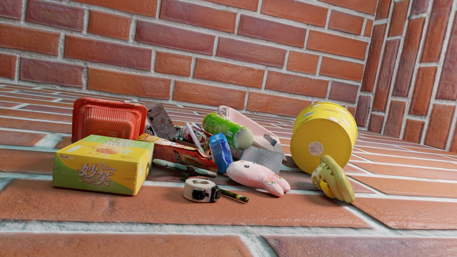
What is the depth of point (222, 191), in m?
0.716
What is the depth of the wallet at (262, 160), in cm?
93.3
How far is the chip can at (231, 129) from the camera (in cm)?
102.2
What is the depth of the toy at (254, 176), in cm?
80.3
